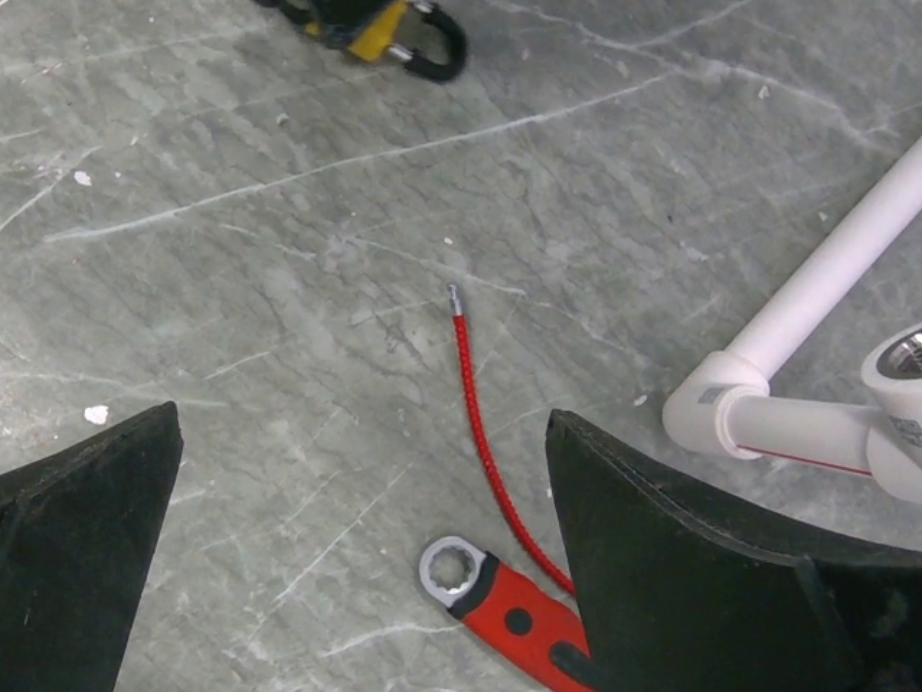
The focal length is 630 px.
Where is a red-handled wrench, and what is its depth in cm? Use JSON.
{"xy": [527, 626], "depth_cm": 29.1}
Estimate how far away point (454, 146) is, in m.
0.31
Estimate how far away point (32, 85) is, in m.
0.28
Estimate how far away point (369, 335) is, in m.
0.30
